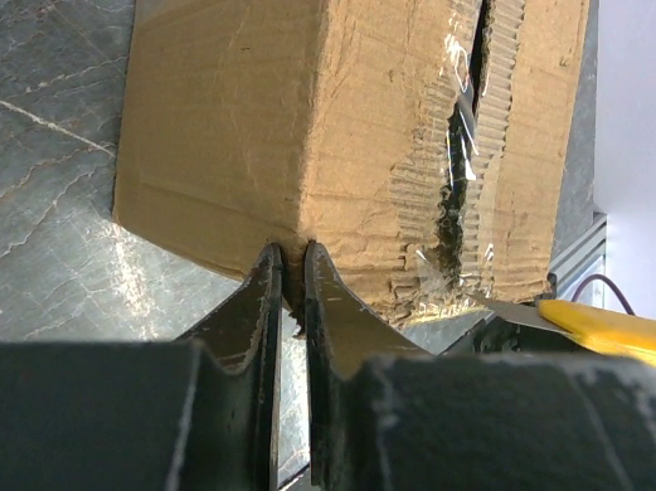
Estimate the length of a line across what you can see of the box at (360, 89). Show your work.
Actual span ≈ 21.8 cm
Edges: (129, 65), (570, 112)
Span in the image = sqrt((570 - 129)^2 + (112 - 65)^2) = 443 px
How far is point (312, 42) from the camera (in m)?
0.135
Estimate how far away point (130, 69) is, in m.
0.263
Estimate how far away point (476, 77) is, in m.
0.184
